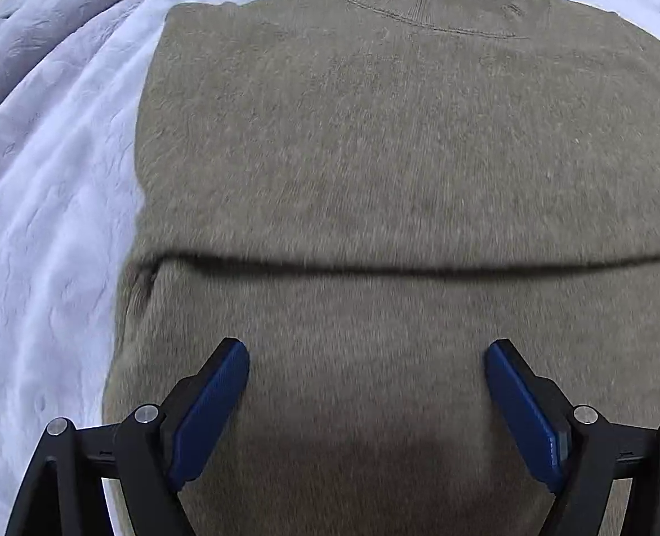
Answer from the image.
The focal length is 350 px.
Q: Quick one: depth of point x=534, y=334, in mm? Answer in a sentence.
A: Point x=534, y=334 appears at a camera distance of 105mm.
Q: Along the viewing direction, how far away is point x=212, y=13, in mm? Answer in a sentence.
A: Measured from the camera, point x=212, y=13 is 173mm away.
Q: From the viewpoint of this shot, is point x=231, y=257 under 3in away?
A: No.
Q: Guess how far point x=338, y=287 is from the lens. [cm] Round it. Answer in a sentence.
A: Point x=338, y=287 has a depth from the camera of 12cm.
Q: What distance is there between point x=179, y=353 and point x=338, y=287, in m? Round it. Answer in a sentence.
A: The distance from point x=179, y=353 to point x=338, y=287 is 0.06m.
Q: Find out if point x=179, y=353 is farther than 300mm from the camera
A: No.
